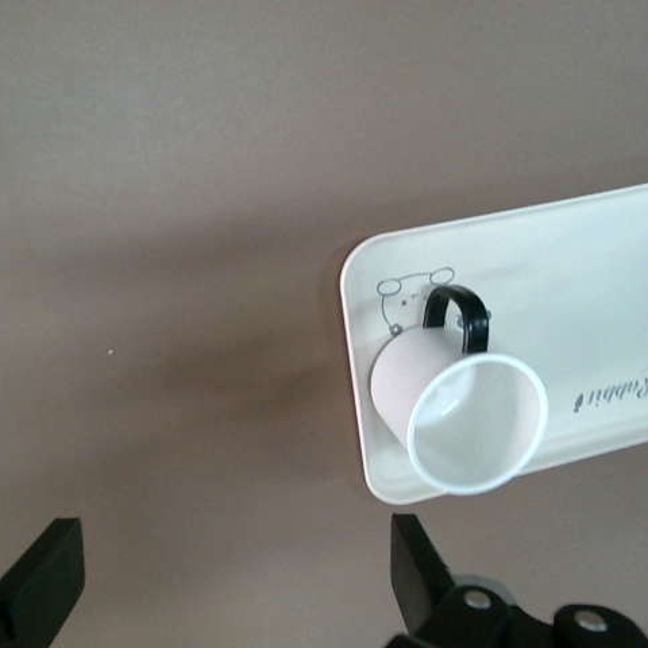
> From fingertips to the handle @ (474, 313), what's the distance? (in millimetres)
217
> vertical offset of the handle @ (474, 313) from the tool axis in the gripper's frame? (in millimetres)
58 up
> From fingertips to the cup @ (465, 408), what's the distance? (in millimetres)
297
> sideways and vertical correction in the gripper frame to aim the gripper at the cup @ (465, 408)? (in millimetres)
162 right; 22 down
